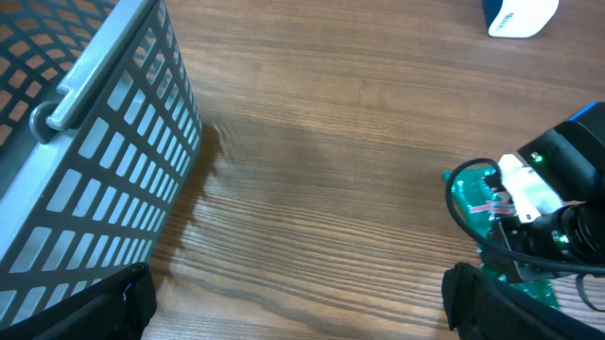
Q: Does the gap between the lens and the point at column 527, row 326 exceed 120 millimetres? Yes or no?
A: no
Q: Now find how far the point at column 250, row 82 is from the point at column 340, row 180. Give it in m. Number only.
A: 0.210
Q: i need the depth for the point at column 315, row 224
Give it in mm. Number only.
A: 421
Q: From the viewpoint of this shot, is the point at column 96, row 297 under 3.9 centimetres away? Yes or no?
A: no
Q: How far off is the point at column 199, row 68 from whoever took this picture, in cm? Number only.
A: 48.7
